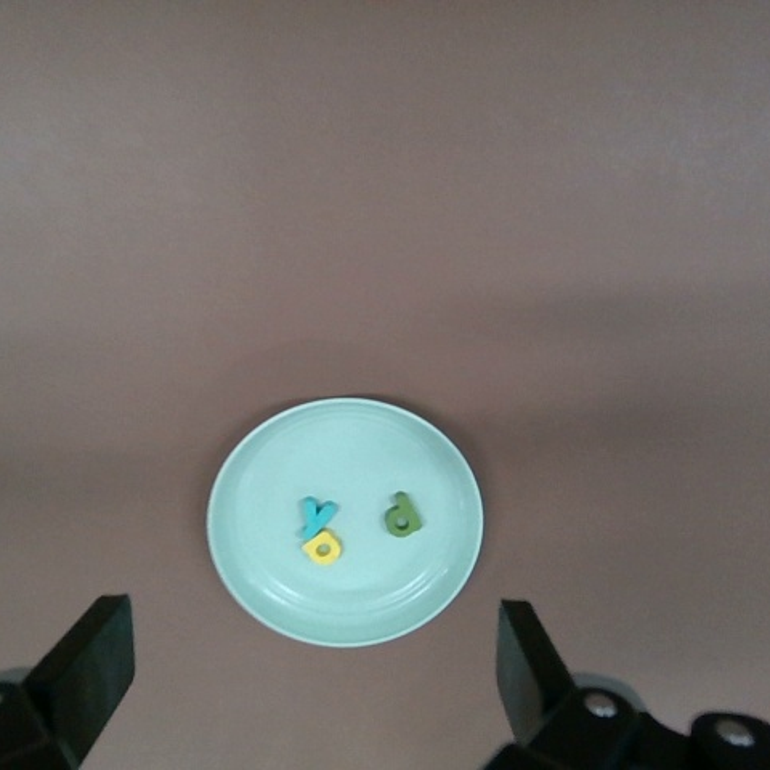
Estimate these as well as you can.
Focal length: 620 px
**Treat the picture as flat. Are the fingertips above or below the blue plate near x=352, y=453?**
Below.

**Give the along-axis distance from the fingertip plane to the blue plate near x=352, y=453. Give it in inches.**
Approx. 11.4 inches.

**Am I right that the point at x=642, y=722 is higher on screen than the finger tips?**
No.

